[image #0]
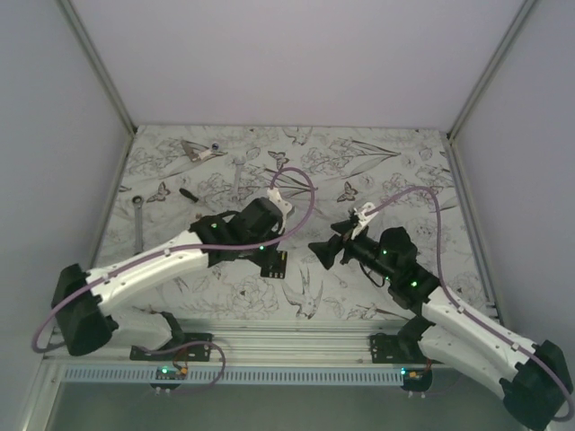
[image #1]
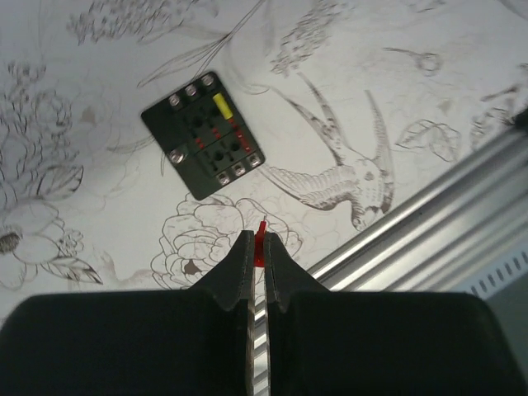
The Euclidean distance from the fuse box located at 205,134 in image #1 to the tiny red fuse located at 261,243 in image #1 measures 14.7cm.
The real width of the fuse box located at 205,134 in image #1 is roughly 7.0cm.
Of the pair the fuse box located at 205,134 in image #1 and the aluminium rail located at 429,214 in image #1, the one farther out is the aluminium rail.
